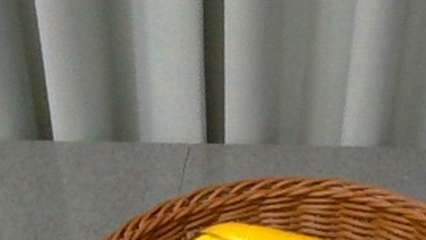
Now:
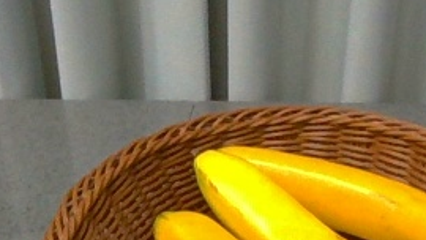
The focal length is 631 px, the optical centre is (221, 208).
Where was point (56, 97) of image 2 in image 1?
[47, 137]
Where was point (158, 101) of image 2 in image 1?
[152, 144]
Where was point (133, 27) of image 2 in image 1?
[126, 66]
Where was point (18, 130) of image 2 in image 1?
[7, 178]
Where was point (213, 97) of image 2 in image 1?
[209, 138]
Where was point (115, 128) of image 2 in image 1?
[108, 177]
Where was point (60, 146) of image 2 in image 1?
[51, 198]
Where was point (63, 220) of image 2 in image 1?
out of view
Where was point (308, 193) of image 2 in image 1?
out of view
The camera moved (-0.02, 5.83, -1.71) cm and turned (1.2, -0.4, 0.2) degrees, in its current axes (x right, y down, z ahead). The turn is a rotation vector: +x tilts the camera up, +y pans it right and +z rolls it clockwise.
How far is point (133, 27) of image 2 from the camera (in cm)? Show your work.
Same point in image 1: (126, 66)
Lens distortion: small
Without the rotation = (126, 66) rotated by (-1.2, 0.4, -0.2) degrees = (130, 80)
Parallax in y = 80 − 27 = 53 px
Pixels from centre = 80 − 208 = -128 px
Depth = (focal length × move down − pixels from centre × move ahead) / parallax = (631 × 5.83 − (-128) × (-1.71)) / 53 = (3678.73 − 218.88) / 53 = 3459.85 / 53 = 65.3 cm
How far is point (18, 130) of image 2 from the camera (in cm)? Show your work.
Same point in image 1: (7, 178)
Lens distortion: small
Without the rotation = (7, 178) rotated by (-1.2, 0.4, -0.2) degrees = (12, 192)
Parallax in y = 192 − 130 = 62 px
Pixels from centre = 192 − 208 = -16 px
Depth = (focal length × move down − pixels from centre × move ahead) / parallax = (631 × 5.83 − (-16) × (-1.71)) / 62 = (3678.73 − 27.36) / 62 = 3651.37 / 62 = 58.9 cm
